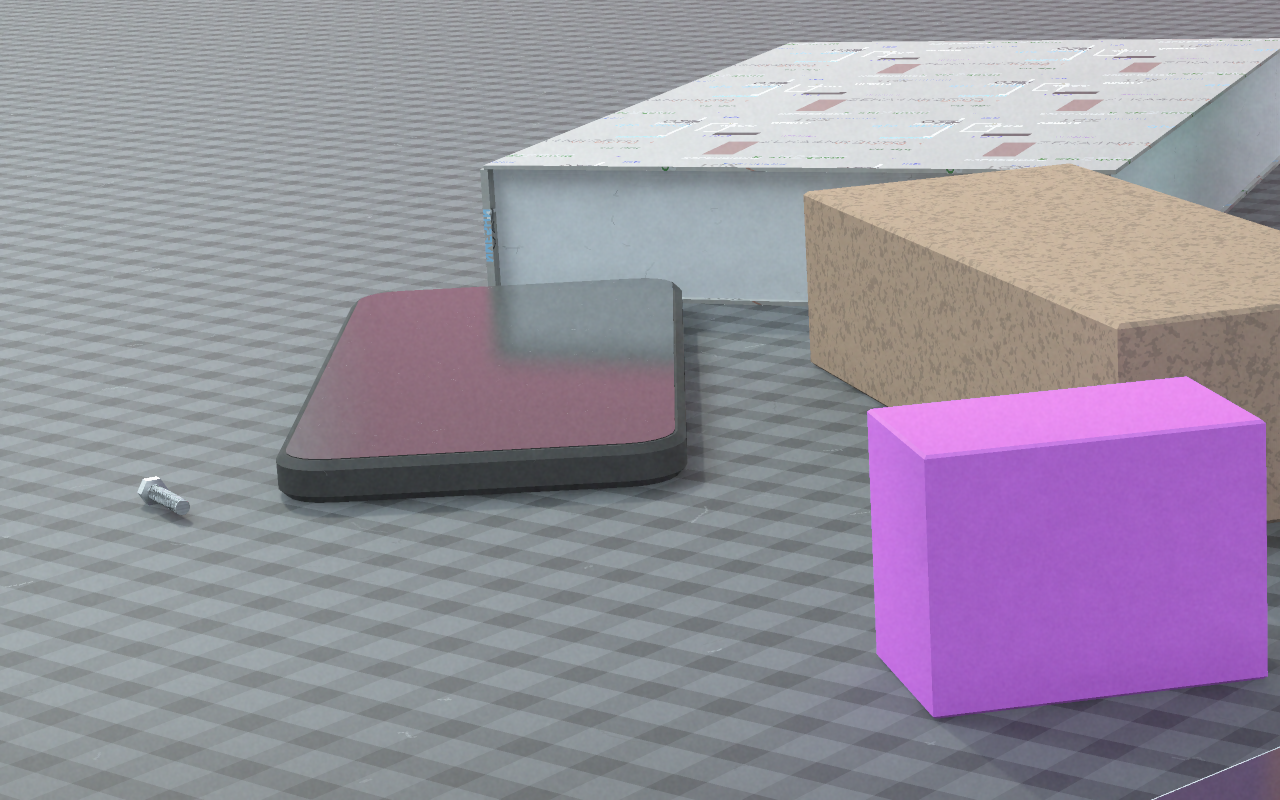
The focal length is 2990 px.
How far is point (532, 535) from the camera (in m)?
0.52
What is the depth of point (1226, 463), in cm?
41.8
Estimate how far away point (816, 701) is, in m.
0.43
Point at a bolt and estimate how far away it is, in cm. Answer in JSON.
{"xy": [162, 496], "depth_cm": 54.8}
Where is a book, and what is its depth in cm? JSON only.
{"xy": [860, 121], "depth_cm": 75.2}
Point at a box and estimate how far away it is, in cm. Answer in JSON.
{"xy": [1041, 291], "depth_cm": 51.5}
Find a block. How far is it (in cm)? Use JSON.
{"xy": [1069, 545], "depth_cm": 41.6}
